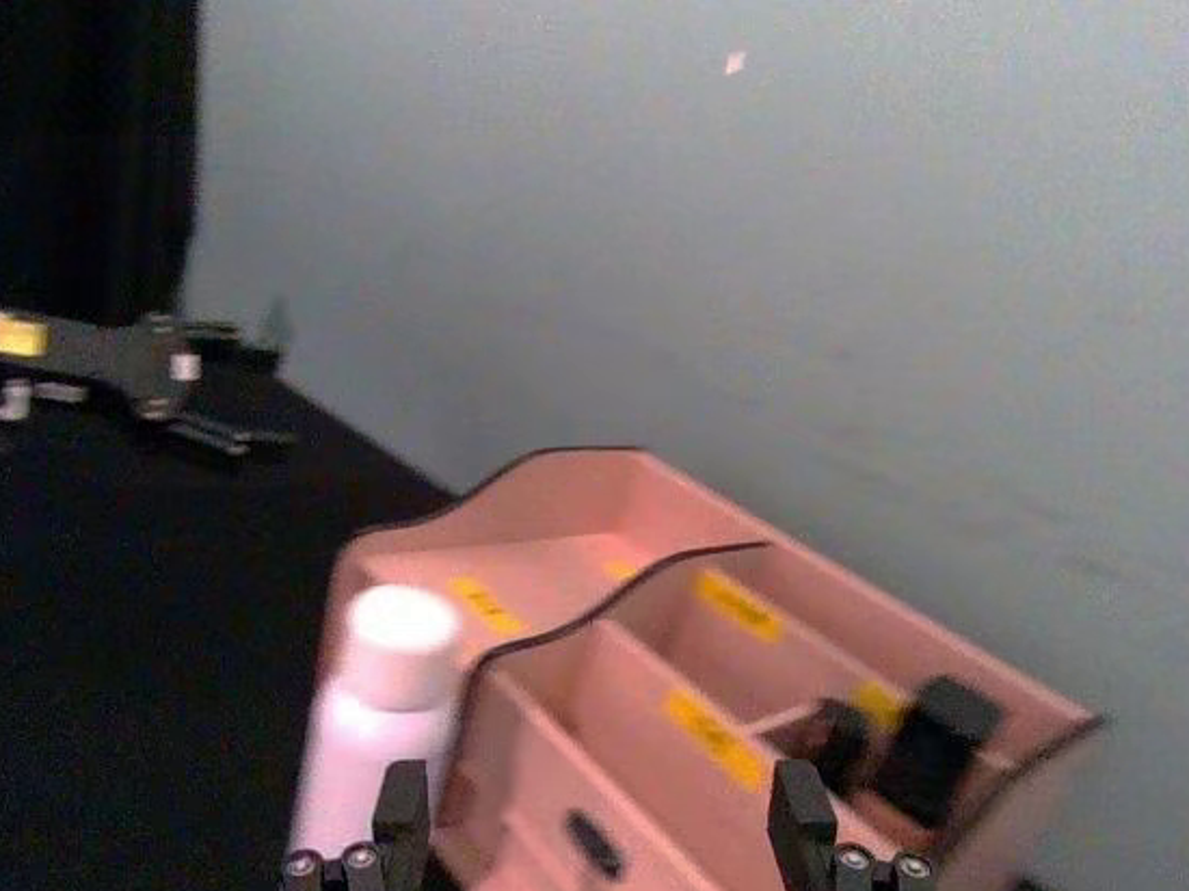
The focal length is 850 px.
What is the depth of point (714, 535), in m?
0.466
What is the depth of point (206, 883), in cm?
32.5
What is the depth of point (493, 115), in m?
0.657
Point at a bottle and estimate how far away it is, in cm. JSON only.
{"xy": [385, 710], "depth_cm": 25.7}
